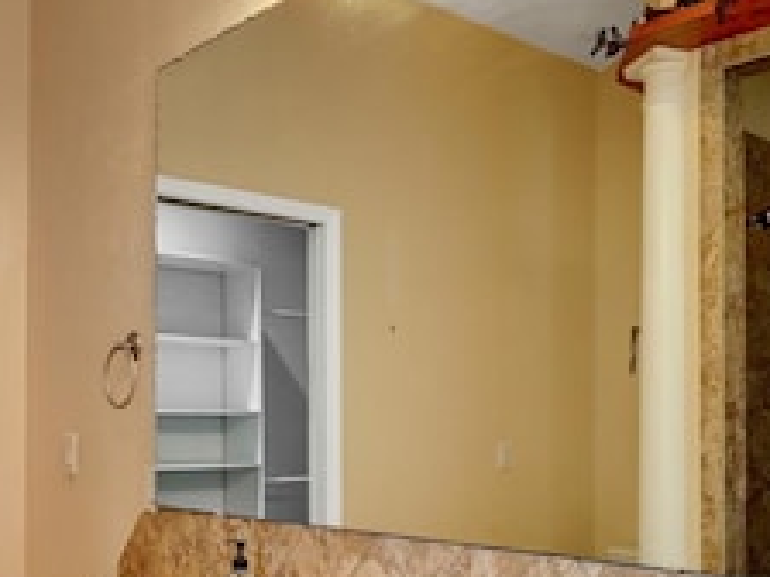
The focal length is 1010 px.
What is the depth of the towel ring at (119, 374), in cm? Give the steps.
Edge pixels: (130, 330), (117, 410)
Actual span ≈ 20.5 cm
Span in the image = √((130 − 117)² + (410 − 330)²) = 81 px
Depth = focal length × actual span ÷ span in the image = 1010 × 20.5 ÷ 81 = 255.6 cm
